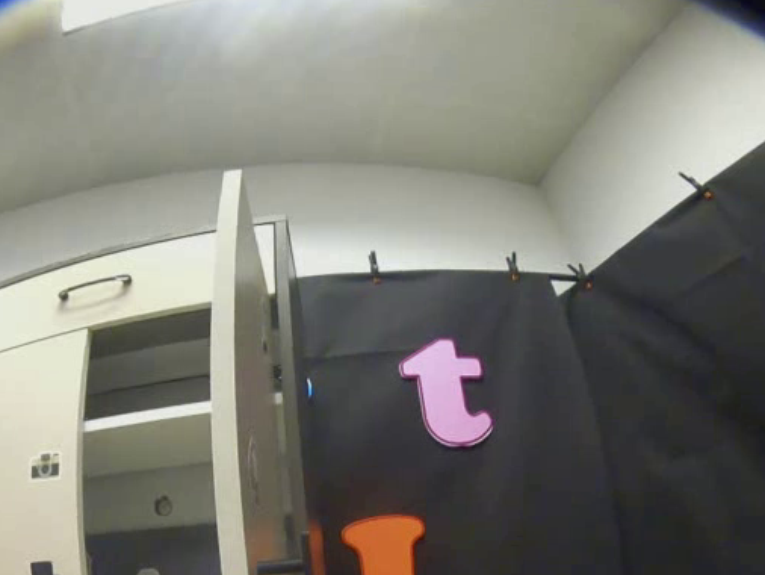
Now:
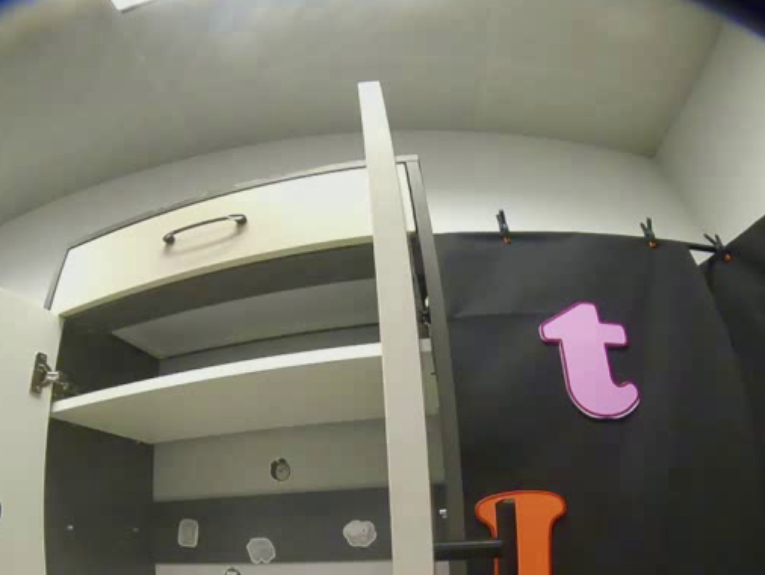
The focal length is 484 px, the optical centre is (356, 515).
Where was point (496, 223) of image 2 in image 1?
[368, 263]
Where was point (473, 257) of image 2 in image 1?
[344, 299]
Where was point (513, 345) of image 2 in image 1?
[375, 383]
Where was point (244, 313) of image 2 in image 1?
[127, 364]
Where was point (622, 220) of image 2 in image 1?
[494, 252]
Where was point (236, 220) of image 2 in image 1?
[123, 280]
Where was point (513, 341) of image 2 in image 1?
[375, 378]
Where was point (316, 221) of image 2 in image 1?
[191, 284]
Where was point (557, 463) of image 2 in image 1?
[415, 489]
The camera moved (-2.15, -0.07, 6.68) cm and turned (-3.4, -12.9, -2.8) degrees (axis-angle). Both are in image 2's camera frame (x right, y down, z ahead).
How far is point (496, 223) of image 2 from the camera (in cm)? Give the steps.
In image 1: (368, 263)
Lens distortion: too large to triangulate
Depth by eye ≈ 69.1 cm
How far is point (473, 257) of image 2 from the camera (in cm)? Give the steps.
In image 1: (344, 299)
Lens distortion: too large to triangulate
Depth by eye ≈ 64.8 cm
